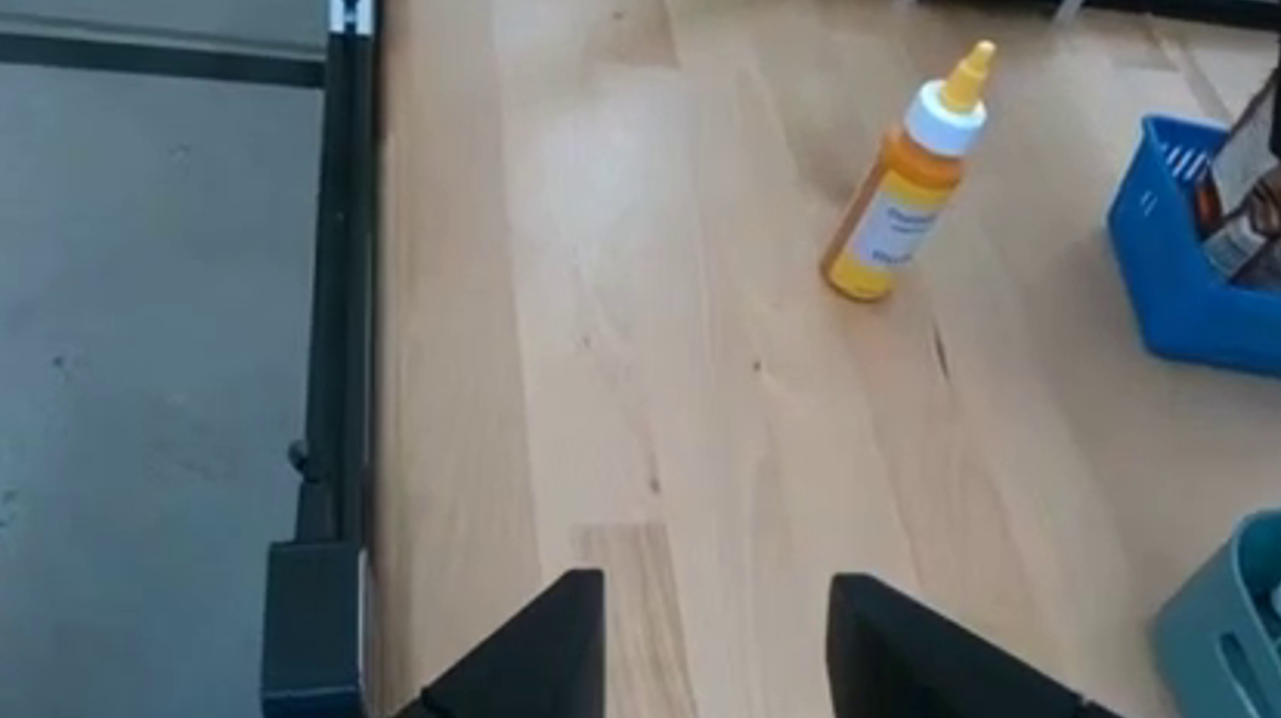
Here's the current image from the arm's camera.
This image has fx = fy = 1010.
<question>Along its longest axis, how long is the orange bottle, in centimetres? Roughly is fine. Tell me briefly.</question>
<answer>The longest side of the orange bottle is approximately 12 centimetres.</answer>
<question>Estimate the orange bottle's real width, not how big it looks in the image. Answer in centimetres. Roughly is fine. Tell me briefly.</question>
<answer>The estimated width of the orange bottle is 3 centimetres.</answer>
<question>How far is the orange bottle from me, looking through this camera, in centimetres? Roughly is fine. Tell me briefly.</question>
<answer>Relative to the camera, the orange bottle sits at a depth of 39 centimetres.</answer>
